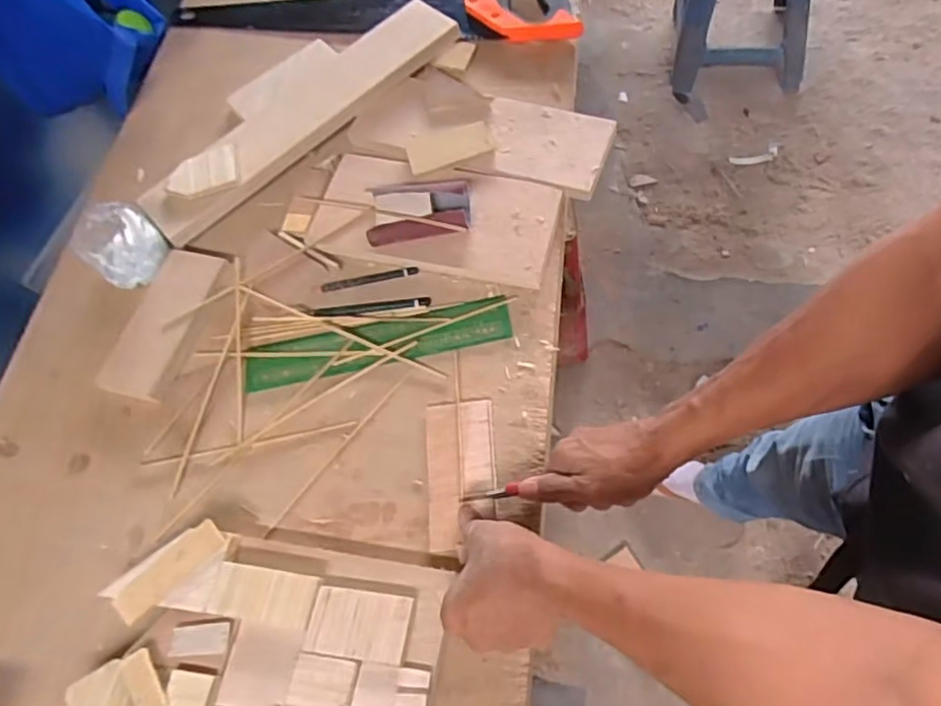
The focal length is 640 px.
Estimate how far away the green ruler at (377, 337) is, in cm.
61.9
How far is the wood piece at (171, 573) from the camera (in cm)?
50.5
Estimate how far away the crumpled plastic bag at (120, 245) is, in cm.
65.1
